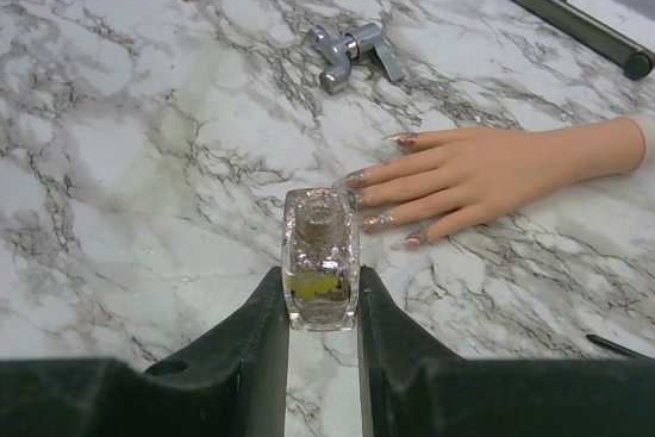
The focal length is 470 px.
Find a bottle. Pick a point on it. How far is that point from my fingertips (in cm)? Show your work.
Where the fingertips would meet: pixel (327, 280), depth: about 14.9 cm
Bottle: pixel (320, 242), depth: about 12.1 cm
Ahead = object depth - fingertip depth = 12.1 - 14.9 = -2.8 cm
Right of the fingertips: about 0.0 cm
Down from the fingertips: about -1.3 cm
Distance = sqrt(ahead^2 + right^2 + down^2) = sqrt((-2.8)^2 + 0.0^2 + (-1.3)^2) = 3.1 cm
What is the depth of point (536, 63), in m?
0.484
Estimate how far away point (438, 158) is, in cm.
35.7
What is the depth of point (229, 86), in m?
0.428
